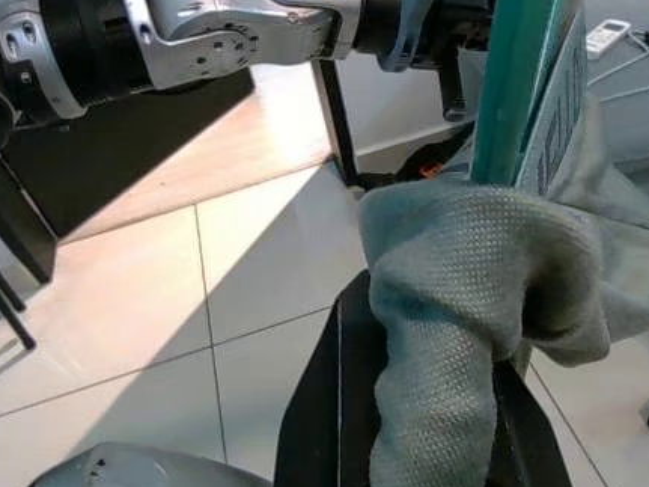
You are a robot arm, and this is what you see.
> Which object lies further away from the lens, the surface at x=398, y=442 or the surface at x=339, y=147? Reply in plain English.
Depth comparison of the surface at x=398, y=442 and the surface at x=339, y=147: the farther is the surface at x=339, y=147.
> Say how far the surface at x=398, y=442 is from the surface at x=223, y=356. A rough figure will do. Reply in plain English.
Measured in 3D, the distance from the surface at x=398, y=442 to the surface at x=223, y=356 is 117 cm.
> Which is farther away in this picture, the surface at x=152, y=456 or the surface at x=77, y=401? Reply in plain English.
When the surface at x=152, y=456 and the surface at x=77, y=401 are compared by camera distance, the farther is the surface at x=77, y=401.
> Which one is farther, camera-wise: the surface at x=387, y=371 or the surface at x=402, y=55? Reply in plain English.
Seen from the camera, of the surface at x=387, y=371 and the surface at x=402, y=55 the further one is the surface at x=402, y=55.
